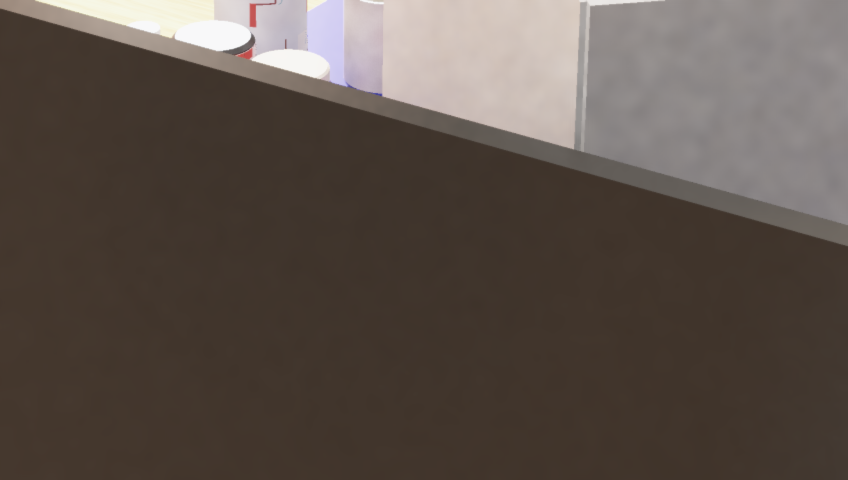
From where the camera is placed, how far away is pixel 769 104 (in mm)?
1548

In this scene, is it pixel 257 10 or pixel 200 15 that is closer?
pixel 257 10

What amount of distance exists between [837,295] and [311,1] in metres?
3.157

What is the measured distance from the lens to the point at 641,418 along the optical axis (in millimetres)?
1525

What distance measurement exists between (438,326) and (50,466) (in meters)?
0.324

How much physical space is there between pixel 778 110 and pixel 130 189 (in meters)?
0.366

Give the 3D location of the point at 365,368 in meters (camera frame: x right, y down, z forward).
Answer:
(-0.032, 0.070, 1.614)

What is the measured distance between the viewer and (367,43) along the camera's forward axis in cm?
273.9

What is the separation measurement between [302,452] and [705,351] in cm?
28.1

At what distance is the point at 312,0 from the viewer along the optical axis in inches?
178.94

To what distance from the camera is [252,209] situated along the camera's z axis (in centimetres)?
161.2

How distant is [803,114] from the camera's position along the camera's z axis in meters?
1.555

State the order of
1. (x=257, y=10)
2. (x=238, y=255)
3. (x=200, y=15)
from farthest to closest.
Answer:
1. (x=200, y=15)
2. (x=257, y=10)
3. (x=238, y=255)

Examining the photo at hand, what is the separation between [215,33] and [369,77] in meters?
0.204

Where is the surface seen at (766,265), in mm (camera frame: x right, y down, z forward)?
(166, 12, 1446)

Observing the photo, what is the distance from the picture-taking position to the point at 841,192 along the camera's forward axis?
1.582 m

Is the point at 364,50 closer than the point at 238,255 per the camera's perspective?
No

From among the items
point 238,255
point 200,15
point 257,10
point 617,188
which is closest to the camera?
point 617,188

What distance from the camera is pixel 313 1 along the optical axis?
178.81 inches

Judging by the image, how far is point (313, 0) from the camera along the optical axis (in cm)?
454.5

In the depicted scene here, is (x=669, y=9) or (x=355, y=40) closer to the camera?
(x=669, y=9)

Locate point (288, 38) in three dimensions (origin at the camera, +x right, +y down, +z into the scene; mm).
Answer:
(-125, -186, 2744)

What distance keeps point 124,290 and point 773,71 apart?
399 mm
